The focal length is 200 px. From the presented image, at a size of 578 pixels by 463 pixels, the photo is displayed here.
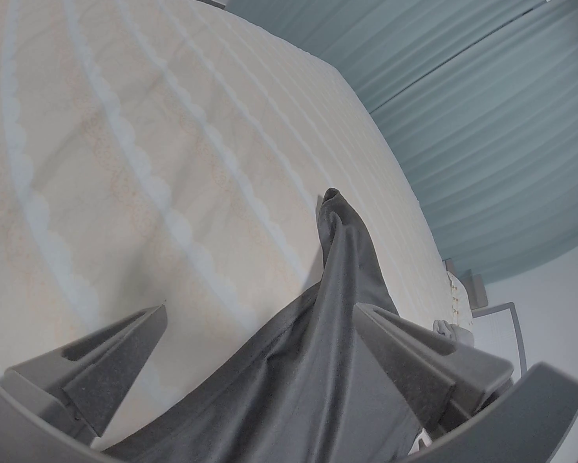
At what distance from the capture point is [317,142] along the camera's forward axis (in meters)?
0.33

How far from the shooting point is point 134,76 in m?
0.12

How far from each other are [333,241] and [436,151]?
1426mm

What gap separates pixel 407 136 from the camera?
1.20 meters

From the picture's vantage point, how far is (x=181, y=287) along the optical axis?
4.67 inches

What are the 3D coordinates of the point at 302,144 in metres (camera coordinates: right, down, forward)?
(0.022, -0.128, 0.285)

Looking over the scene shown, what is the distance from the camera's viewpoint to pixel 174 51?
0.530 ft

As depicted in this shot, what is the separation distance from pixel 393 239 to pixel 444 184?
119.9 cm

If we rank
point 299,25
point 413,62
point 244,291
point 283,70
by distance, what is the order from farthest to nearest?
point 299,25
point 413,62
point 283,70
point 244,291

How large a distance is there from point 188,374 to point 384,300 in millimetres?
292

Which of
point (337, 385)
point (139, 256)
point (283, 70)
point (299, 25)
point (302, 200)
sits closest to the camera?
point (139, 256)

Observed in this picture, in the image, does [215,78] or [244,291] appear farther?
[215,78]

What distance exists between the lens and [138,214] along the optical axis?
10.9 centimetres

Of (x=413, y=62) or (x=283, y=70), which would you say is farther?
(x=413, y=62)

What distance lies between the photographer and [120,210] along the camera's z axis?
100 mm

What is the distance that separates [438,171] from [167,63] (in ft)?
5.22

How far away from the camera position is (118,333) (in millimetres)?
57

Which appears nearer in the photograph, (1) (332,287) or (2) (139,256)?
(2) (139,256)

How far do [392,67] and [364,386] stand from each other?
1.57 meters

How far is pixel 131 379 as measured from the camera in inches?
2.16

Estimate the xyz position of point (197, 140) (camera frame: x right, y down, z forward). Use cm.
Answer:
(-7.9, -8.0, 15.6)

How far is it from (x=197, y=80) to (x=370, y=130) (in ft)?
2.65

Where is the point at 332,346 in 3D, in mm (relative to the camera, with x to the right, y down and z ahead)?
(46, 115, 191)
